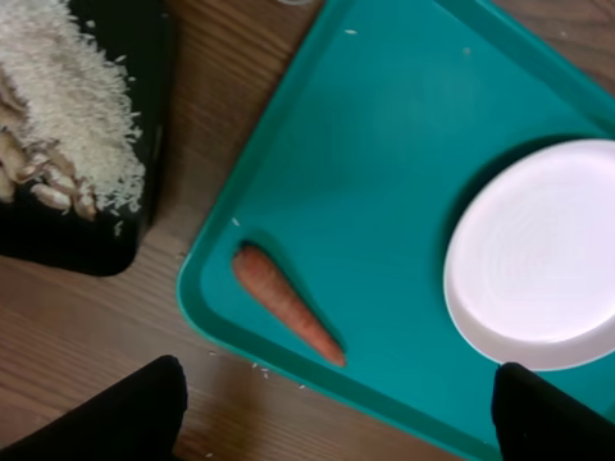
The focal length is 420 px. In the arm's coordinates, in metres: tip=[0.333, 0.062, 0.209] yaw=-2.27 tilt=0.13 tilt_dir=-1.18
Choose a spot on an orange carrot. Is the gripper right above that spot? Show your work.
Orange carrot: at (260, 277)
Where the gripper would land: (322, 178)
Offset right in the image ≈ -0.043 m
Offset up in the image ≈ -0.064 m
Image right, in the arm's axes = (cos(yaw), sin(yaw)) = (cos(-2.27), sin(-2.27)) = (-0.644, -0.765)
Image up, in the arm's axes = (-sin(yaw), cos(yaw)) = (0.765, -0.644)
Move = offset right × image right + offset up × image up = -0.043 × (-0.644, -0.765) + (-0.064) × (0.765, -0.644) = (-0.021, 0.074) m
Goal = tip + move = (0.333, 0.062) + (-0.021, 0.074) = (0.312, 0.136) m
Distance to move = √((-0.021)² + 0.074²) = 0.077 m
Lined up (within 0.02 m)? 0.077 ≥ 0.02, so no
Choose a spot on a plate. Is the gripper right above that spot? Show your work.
Plate: at (572, 247)
Where the gripper would land: (322, 178)
Offset right in the image ≈ 0.195 m
Offset up in the image ≈ -0.053 m
Image right, in the arm's axes = (cos(yaw), sin(yaw)) = (cos(-2.27), sin(-2.27)) = (-0.644, -0.765)
Image up, in the arm's axes = (-sin(yaw), cos(yaw)) = (0.765, -0.644)
Move = offset right × image right + offset up × image up = 0.195 × (-0.644, -0.765) + (-0.053) × (0.765, -0.644) = (-0.166, -0.115) m
Goal = tip + move = (0.333, 0.062) + (-0.166, -0.115) = (0.167, -0.053) m
Distance to move = √((-0.166)² + (-0.115)²) = 0.202 m
Lined up (within 0.02 m)? 0.202 ≥ 0.02, so no
